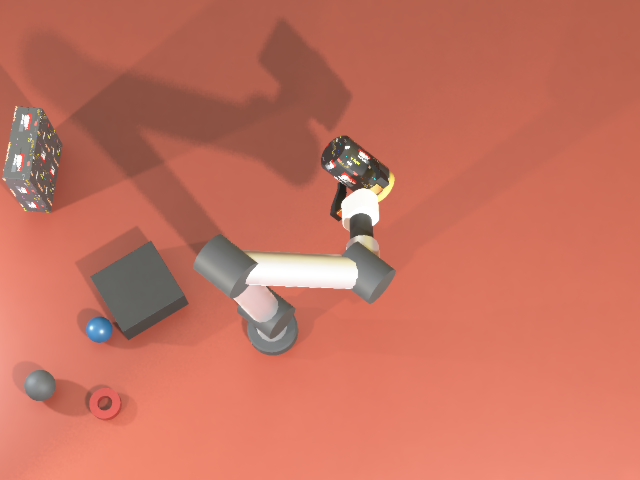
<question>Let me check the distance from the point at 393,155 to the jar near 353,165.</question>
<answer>I get 0.41 metres.</answer>
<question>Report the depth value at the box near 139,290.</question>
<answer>Somewhere near 3.62 metres.</answer>
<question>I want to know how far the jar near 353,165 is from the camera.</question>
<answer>Somewhere near 3.36 metres.</answer>
